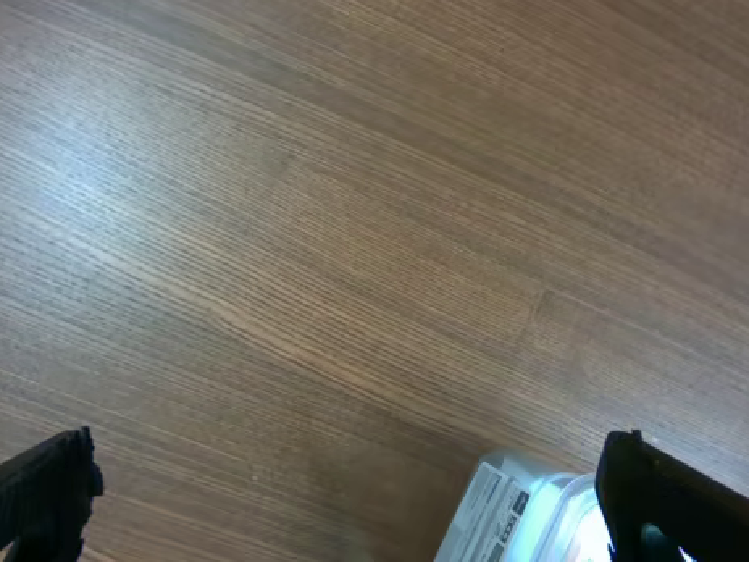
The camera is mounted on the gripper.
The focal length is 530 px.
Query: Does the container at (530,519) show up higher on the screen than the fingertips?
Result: no
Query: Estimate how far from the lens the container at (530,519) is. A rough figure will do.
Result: 21 cm
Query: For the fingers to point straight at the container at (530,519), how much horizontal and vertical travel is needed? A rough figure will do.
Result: 7 cm right; 11 cm down
